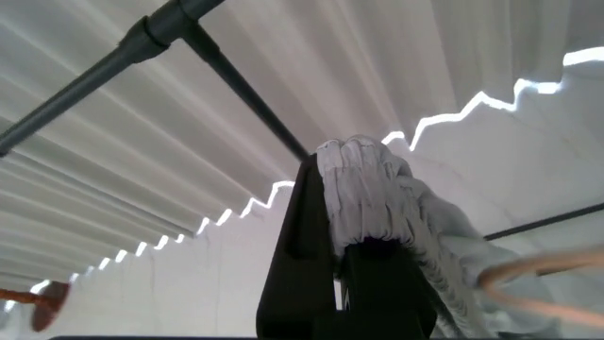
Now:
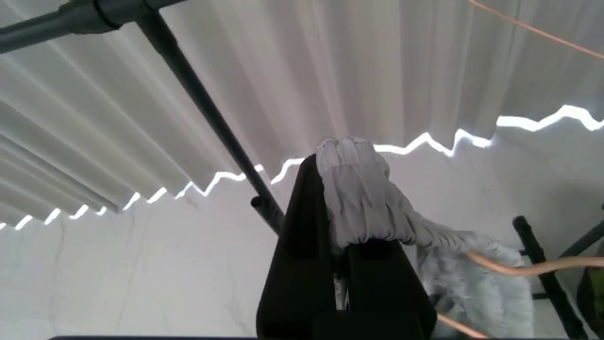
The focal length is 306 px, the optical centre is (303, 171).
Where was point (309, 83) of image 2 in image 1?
[345, 72]
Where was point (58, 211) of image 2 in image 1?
[144, 243]
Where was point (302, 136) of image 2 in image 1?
[348, 125]
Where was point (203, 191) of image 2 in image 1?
[265, 203]
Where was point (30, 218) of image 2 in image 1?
[125, 252]
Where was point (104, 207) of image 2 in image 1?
[181, 234]
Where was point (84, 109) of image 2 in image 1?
[148, 147]
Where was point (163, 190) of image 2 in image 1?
[229, 211]
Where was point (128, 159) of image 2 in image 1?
[193, 185]
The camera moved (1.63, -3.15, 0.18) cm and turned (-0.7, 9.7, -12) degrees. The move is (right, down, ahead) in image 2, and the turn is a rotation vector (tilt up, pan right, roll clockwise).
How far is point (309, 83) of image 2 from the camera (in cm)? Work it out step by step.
Same point in image 1: (345, 72)
Lens distortion: small
Without the rotation = (345, 72) rotated by (0.7, -9.7, 12) degrees = (313, 75)
Disparity in y = 75 - 83 = -8 px, too small to triangulate
Depth by eye: about 114.2 cm
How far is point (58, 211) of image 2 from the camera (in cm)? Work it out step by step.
Same point in image 1: (144, 243)
Lens distortion: too large to triangulate
Depth by eye: about 176.5 cm
